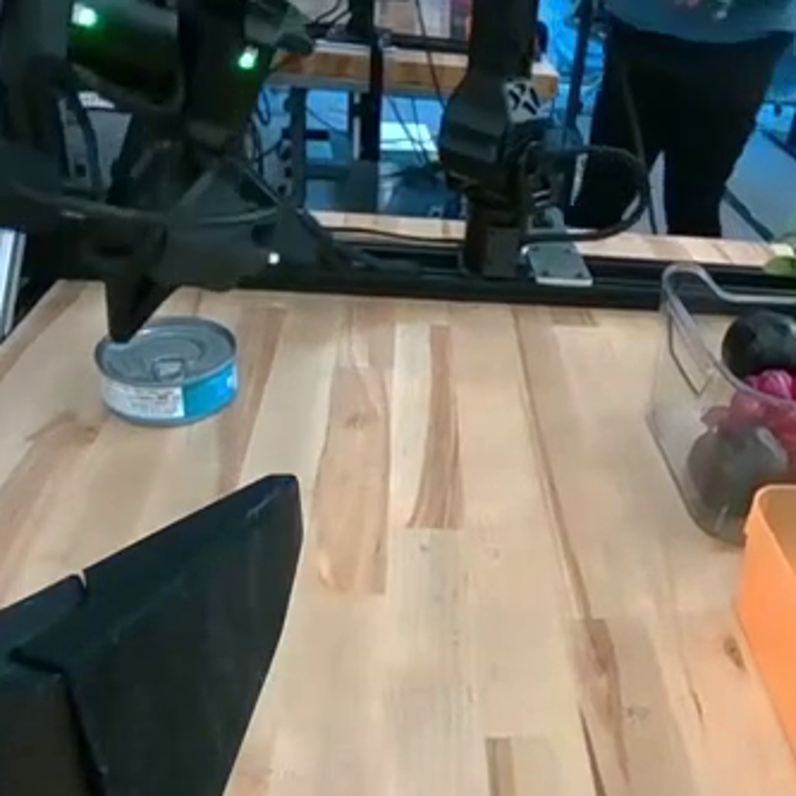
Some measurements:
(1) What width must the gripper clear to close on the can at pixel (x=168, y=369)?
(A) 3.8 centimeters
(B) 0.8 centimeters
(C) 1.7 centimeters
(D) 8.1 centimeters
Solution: D
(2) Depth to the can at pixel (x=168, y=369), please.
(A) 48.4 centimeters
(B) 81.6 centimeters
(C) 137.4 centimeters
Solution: A
